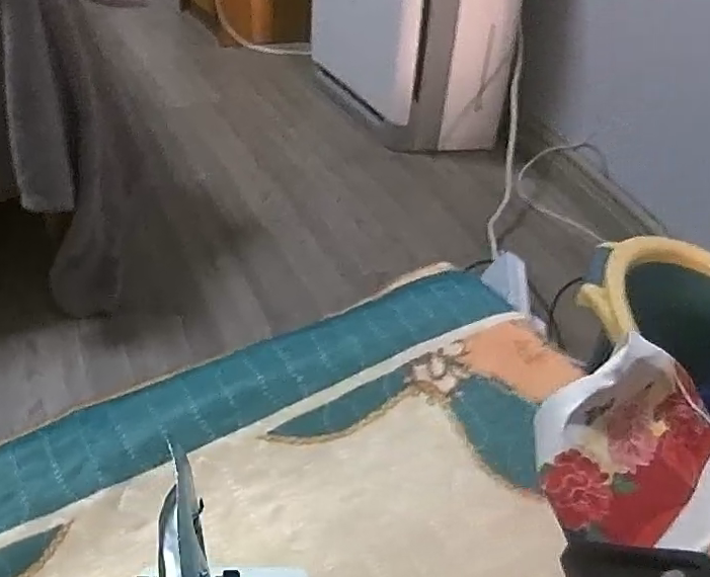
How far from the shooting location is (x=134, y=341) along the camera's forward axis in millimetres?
667

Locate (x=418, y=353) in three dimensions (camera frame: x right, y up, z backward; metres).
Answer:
(0.037, -0.036, -0.357)

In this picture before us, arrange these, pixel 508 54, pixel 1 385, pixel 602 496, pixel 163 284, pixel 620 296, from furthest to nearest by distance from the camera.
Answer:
pixel 508 54 > pixel 163 284 > pixel 1 385 > pixel 620 296 > pixel 602 496

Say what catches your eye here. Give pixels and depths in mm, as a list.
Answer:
- yellow-rimmed teal bin (666, 252): 478 mm
- cup (626, 465): 189 mm
- thin blue foil packet (185, 546): 104 mm

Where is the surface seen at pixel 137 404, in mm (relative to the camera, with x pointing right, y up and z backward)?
(-111, -58, -300)

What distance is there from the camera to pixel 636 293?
475 mm

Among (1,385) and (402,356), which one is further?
(1,385)

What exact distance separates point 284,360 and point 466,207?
0.72 metres

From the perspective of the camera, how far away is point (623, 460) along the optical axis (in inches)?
7.46

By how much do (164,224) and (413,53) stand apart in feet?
1.67

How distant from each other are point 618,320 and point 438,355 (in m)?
0.12

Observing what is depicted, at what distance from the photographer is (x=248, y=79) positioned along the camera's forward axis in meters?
1.33

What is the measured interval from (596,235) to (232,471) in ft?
2.91

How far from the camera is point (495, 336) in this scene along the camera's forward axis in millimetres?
385

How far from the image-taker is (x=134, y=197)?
899mm

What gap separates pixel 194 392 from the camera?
0.31 metres

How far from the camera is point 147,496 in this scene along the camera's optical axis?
26.5 centimetres

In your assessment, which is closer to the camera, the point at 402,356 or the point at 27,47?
the point at 402,356
